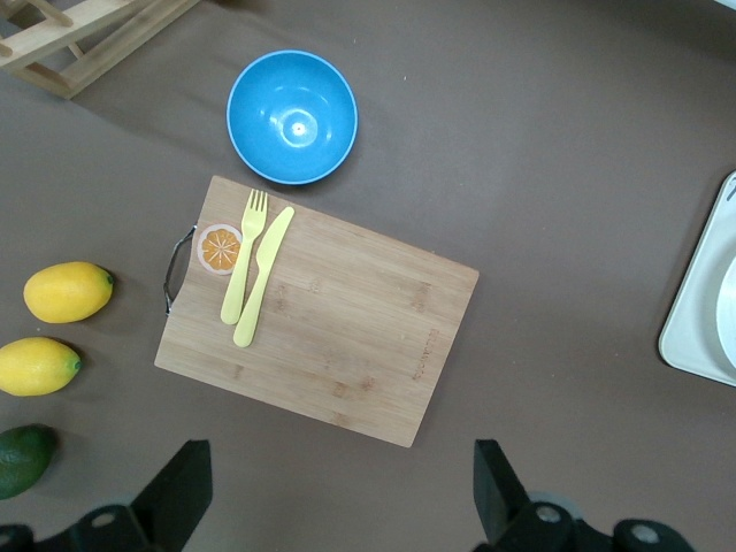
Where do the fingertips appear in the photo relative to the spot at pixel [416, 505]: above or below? above
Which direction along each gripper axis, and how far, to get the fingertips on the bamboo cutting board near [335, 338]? left 0.034 m, down 0.040 m and forward 0.369 m
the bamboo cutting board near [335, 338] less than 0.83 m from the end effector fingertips yes
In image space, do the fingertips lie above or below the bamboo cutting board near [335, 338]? below
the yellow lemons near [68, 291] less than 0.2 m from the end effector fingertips no
